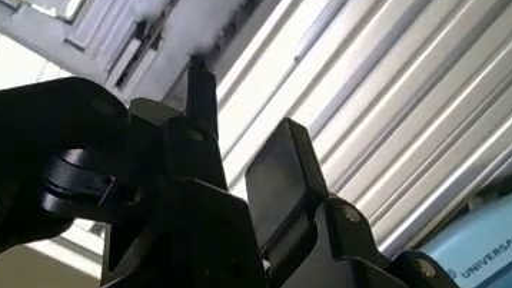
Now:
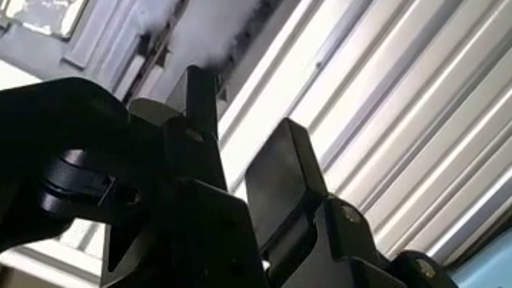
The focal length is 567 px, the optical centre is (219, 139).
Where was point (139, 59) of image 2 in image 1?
[135, 42]
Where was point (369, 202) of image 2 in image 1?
[336, 188]
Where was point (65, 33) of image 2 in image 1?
[69, 16]
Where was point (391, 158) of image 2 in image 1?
[357, 147]
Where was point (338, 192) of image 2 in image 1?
hidden
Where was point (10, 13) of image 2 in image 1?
out of view
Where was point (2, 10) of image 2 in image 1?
out of view
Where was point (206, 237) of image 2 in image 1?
on the gripper
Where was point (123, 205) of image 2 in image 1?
on the gripper
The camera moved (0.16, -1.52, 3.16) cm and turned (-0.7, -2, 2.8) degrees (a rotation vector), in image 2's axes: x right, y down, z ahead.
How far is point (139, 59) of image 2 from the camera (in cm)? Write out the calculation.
In image 1: (135, 42)
Lens distortion: small
Without the rotation = (135, 42) rotated by (0.7, 2, -2.8) degrees = (150, 39)
Parallax in y = 39 - 59 = -20 px
Pixels from centre = 39 - 139 = -100 px
Depth = (focal length · move down - pixels from centre · move ahead) / parallax = (567 · (-1.52) - (-100) · 3.16) / (-20) = (-861.84 - (-316)) / (-20) = -545.84 / (-20) = 27.3 cm
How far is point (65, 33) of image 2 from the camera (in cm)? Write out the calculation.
In image 1: (69, 16)
Lens distortion: small
Without the rotation = (69, 16) rotated by (0.7, 2, -2.8) degrees = (84, 17)
Parallax in x = 84 - 65 = 19 px
Pixels from centre = 84 - 219 = -135 px
Depth = (focal length · move right - pixels from centre · move ahead) / parallax = (567 · 0.16 - (-135) · 3.16) / 19 = (90.72 - (-426.6)) / 19 = 517.32 / 19 = 27.2 cm
